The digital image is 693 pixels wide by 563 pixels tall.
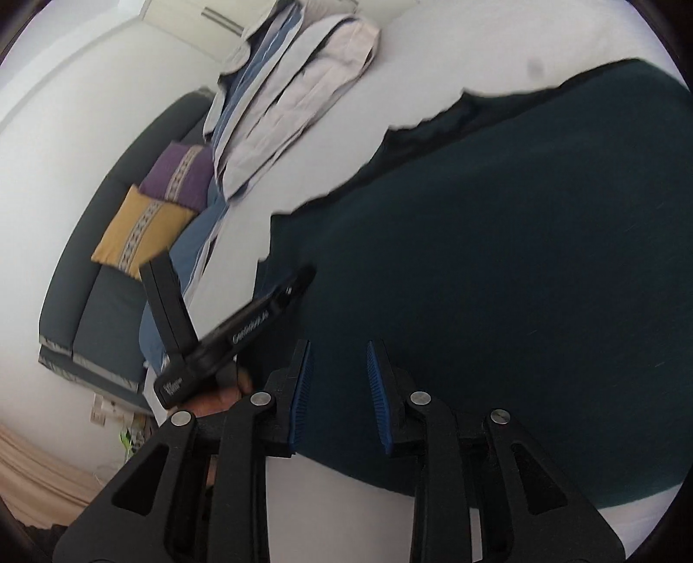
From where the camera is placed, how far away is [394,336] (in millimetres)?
146

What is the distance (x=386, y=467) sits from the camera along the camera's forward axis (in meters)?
0.109

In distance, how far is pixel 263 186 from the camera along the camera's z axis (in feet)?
1.897

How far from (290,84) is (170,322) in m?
0.588

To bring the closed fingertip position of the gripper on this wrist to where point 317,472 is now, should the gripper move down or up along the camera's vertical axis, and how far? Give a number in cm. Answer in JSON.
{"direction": "down", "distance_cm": 8.4}

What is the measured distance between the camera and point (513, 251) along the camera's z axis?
11.2 cm

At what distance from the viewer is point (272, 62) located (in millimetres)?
472

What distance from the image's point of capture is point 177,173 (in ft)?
3.467

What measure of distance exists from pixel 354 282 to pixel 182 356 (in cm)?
14.9

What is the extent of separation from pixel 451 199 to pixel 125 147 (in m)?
1.906

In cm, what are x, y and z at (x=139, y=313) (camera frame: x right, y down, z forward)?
(-91.2, 15.7, 97.1)

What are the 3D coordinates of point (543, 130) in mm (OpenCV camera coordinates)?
(129, -94, 113)

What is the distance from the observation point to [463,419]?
0.222 ft

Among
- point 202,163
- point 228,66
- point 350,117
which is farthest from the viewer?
point 202,163

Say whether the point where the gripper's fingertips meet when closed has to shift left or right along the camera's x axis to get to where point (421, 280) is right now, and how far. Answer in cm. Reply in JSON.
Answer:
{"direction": "right", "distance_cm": 4.5}

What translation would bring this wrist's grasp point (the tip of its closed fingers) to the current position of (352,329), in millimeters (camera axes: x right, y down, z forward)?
(7, -5, 37)

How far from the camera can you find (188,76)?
1444mm

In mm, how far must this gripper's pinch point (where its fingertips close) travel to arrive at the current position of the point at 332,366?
39

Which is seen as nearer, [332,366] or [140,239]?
[332,366]

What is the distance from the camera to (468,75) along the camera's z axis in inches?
8.04

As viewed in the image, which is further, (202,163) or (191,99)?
(191,99)

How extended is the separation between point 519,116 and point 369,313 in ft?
0.579

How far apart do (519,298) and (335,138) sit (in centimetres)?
37.1

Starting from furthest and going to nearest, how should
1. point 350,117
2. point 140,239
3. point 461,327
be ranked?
point 140,239 → point 350,117 → point 461,327

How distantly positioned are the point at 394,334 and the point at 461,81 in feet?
0.897

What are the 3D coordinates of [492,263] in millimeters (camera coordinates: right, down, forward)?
(76, -8, 119)

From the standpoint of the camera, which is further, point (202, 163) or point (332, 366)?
point (202, 163)
